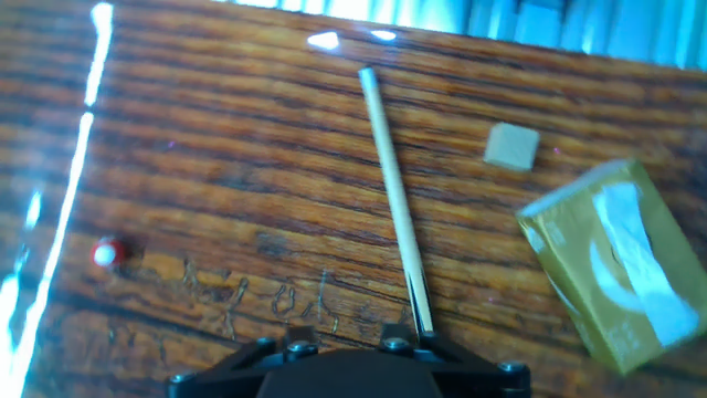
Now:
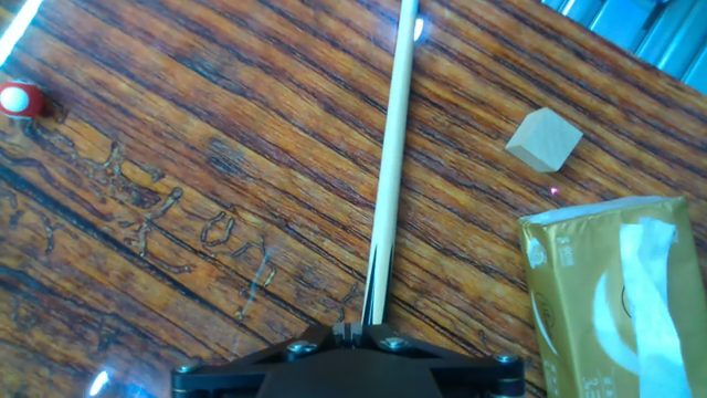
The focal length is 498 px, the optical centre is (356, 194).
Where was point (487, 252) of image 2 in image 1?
[500, 249]
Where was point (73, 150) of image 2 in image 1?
[157, 277]
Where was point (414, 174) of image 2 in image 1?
[420, 206]
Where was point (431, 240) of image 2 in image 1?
[452, 254]
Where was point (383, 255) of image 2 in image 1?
[417, 280]
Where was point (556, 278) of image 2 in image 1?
[556, 255]
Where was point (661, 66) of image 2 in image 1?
[587, 50]
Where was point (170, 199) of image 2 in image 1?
[241, 288]
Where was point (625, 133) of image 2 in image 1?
[577, 114]
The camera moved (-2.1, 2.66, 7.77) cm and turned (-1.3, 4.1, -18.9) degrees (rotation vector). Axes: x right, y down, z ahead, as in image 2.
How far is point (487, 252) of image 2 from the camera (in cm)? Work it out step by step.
In image 1: (500, 249)
Lens distortion: small
With the camera's turn undone = (500, 249) rotated by (1.3, -4.1, 18.9) degrees = (439, 274)
Shift in x = 439 − 487 = -48 px
Pixels from centre = 439 − 356 = 83 px
Depth = (focal length × move right − pixels from centre × move ahead) / shift = (498 × (-2.1) − 83 × 7.77) / (-48) = (-1045.8 − 644.91) / (-48) = -1690.71 / (-48) = 35.2 cm
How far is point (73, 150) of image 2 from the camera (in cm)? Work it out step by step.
In image 1: (157, 277)
Lens distortion: small
With the camera's turn undone = (157, 277) rotated by (1.3, -4.1, 18.9) degrees = (100, 191)
Shift in y = 191 − 150 = 41 px
Pixels from centre = 191 − 194 = -3 px
Depth = (focal length × move down − pixels from centre × move ahead) / shift = (498 × 2.66 − (-3) × 7.77) / 41 = (1324.68 − (-23.31)) / 41 = 1347.99 / 41 = 32.9 cm
